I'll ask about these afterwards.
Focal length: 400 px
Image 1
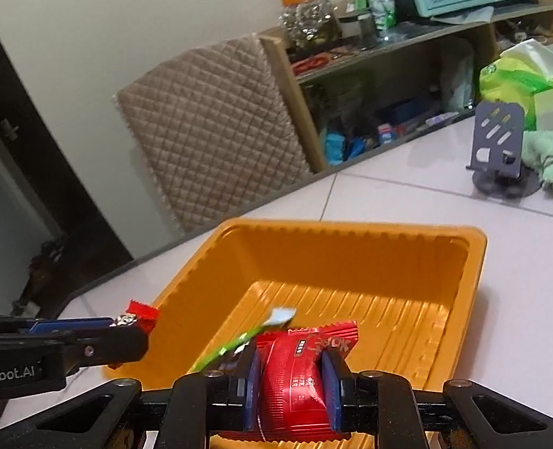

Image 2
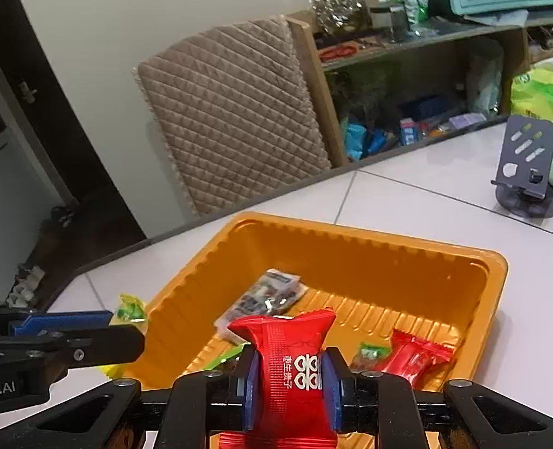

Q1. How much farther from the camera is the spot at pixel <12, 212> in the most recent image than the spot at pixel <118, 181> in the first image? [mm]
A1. 990 millimeters

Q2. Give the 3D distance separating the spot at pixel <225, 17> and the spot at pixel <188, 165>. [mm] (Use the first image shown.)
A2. ~493 millimeters

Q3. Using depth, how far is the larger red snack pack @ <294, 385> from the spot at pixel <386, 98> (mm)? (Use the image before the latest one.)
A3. ~1365 millimeters

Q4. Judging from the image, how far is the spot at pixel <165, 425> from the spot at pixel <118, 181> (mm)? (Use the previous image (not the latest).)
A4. ~1405 millimeters

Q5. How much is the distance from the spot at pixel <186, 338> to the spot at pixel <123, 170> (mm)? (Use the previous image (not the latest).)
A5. ~1107 millimeters

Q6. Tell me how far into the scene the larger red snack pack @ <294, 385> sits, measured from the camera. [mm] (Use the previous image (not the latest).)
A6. ~112 millimeters

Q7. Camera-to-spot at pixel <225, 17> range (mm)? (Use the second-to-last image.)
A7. ~1141 millimeters

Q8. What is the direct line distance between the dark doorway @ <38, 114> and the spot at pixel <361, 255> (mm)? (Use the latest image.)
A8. ~3103 millimeters

